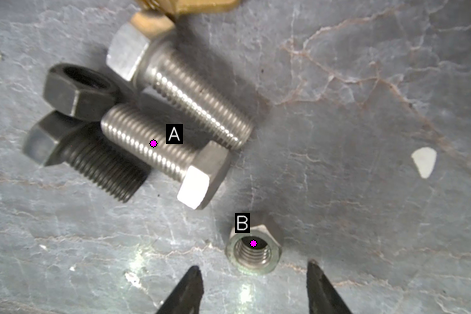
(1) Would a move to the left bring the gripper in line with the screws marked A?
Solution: Yes
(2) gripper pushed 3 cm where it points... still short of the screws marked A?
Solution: No
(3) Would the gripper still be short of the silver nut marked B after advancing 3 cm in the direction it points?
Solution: No
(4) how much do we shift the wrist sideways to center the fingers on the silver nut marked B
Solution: Left 0.3 cm
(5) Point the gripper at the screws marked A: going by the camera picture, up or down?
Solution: Up
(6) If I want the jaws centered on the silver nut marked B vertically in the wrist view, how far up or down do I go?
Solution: Up 0.5 cm
